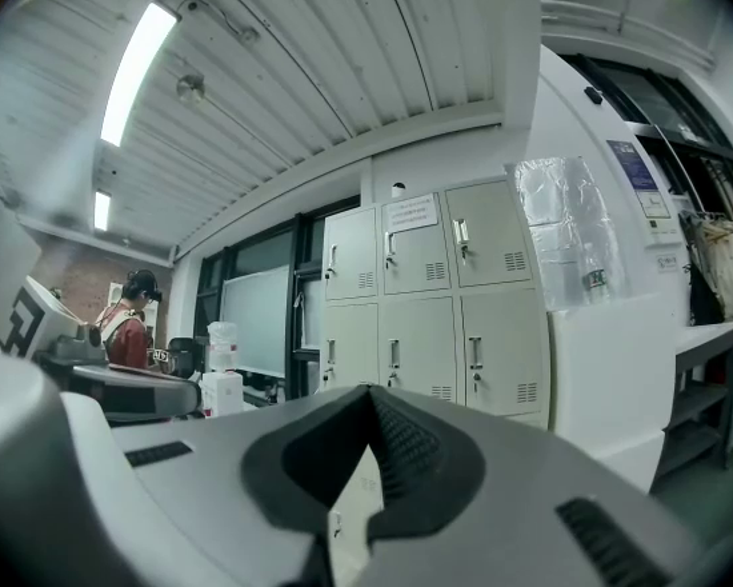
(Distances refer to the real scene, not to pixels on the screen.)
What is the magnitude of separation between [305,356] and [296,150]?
1993 millimetres

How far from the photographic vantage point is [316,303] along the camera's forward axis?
1.953 meters

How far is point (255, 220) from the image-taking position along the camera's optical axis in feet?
7.608

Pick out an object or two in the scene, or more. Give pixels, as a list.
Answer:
- person (132,327)

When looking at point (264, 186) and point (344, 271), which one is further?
point (264, 186)

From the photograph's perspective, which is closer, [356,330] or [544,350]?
[544,350]

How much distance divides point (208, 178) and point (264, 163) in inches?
29.91

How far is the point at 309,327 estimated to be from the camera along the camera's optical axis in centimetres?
194.3

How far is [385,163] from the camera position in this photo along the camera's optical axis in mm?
1490

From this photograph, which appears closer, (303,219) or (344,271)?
(344,271)

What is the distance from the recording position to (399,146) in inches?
57.18

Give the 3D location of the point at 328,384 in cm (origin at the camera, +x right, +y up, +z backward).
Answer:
(-17.0, -40.9, -85.2)

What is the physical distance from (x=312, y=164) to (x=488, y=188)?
66.04 inches

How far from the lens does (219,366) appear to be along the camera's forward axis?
158.5 cm

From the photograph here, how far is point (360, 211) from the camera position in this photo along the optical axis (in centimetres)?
93.6

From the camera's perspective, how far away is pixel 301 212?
2.197 metres

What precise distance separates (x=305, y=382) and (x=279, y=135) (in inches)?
95.68

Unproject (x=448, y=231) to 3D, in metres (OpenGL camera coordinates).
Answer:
(0.321, 0.243, -0.734)
